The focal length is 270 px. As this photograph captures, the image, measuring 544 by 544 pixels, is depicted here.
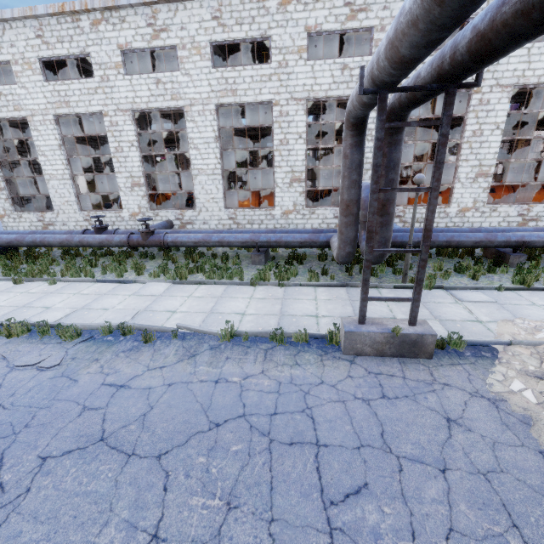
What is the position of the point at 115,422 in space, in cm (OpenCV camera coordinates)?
(-248, 238, 429)

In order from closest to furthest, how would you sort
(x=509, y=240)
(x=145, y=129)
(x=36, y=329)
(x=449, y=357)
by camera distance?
(x=449, y=357), (x=36, y=329), (x=509, y=240), (x=145, y=129)

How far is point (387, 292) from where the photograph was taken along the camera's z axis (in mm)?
8516

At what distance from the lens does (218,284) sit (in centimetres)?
957

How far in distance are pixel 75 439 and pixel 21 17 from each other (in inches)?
768

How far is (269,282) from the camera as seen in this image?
9.29 m

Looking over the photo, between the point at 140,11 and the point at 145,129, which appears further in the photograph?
the point at 145,129

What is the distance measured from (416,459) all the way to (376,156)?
4.53 meters

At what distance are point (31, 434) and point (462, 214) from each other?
1744cm

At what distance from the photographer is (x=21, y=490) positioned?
3.39 meters

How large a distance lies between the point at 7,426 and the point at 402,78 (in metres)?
7.94

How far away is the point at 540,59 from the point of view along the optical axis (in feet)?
37.7

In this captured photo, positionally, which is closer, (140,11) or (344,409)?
(344,409)

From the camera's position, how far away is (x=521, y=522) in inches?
116

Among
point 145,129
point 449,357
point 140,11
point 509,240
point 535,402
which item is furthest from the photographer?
point 145,129

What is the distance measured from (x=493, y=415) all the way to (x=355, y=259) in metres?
7.24

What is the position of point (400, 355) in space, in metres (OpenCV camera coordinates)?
(2.62, 1.70, 5.53)

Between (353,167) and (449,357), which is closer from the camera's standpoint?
(449,357)

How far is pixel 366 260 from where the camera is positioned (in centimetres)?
520

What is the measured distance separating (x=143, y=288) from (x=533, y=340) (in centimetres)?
1069

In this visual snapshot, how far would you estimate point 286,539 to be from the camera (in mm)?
2865

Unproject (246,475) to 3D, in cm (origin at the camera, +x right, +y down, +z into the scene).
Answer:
(-33, 261, 348)

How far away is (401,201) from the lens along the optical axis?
1667cm
